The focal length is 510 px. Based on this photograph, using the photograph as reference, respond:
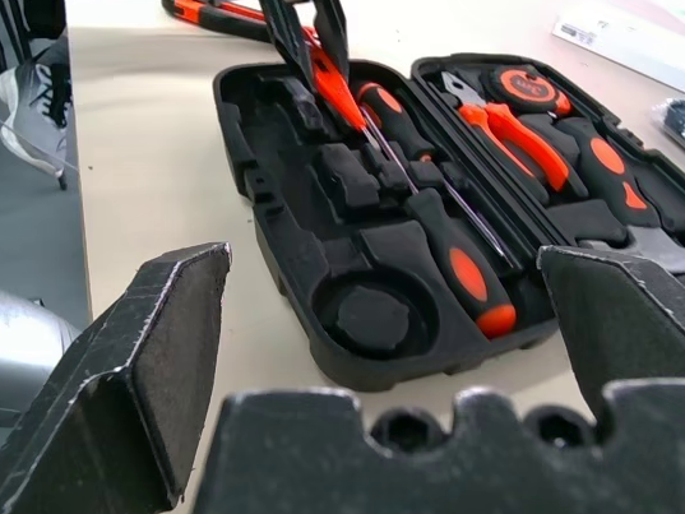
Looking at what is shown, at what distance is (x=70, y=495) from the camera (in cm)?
5.7

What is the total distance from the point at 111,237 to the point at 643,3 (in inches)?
31.46

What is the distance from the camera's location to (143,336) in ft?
0.205

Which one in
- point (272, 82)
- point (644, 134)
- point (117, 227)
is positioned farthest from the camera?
point (644, 134)

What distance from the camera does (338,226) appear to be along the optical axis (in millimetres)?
273

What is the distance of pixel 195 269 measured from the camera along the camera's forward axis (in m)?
0.082

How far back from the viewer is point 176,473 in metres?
0.068

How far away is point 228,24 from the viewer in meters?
0.417

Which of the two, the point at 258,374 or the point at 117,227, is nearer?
the point at 258,374

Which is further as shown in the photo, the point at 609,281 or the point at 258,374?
the point at 258,374

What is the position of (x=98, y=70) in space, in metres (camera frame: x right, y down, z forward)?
(-0.169, -0.130, 0.350)

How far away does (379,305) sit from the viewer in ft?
0.751

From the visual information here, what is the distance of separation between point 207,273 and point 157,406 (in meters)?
0.030

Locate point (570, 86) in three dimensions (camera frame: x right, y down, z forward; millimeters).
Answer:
(184, -138, 395)

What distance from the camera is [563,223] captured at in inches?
11.17

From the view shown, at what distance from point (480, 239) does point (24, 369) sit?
1.119 feet

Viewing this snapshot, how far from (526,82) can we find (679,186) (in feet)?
0.451

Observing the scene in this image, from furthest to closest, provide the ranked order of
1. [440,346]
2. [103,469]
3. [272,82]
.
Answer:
[272,82]
[440,346]
[103,469]

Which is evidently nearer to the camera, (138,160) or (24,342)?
(138,160)

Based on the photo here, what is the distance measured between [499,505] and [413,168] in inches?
10.41

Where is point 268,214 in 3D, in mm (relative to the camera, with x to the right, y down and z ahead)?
(-36, -21, 247)

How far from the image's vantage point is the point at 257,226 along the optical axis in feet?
0.806

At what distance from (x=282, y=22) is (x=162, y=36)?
0.493 feet
